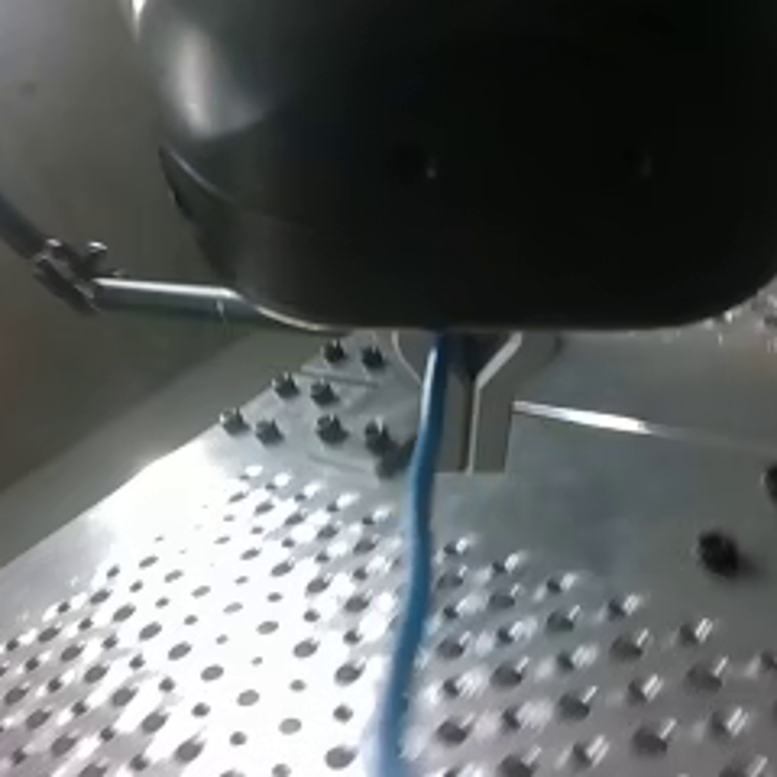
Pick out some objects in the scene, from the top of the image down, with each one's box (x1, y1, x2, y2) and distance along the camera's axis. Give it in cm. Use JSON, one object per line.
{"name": "black bolt", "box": [314, 414, 346, 444], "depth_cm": 36.4}
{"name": "black bolt", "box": [363, 418, 392, 453], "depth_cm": 34.2}
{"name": "black bolt", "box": [376, 444, 414, 479], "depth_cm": 33.8}
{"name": "black bolt", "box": [696, 531, 741, 576], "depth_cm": 23.4}

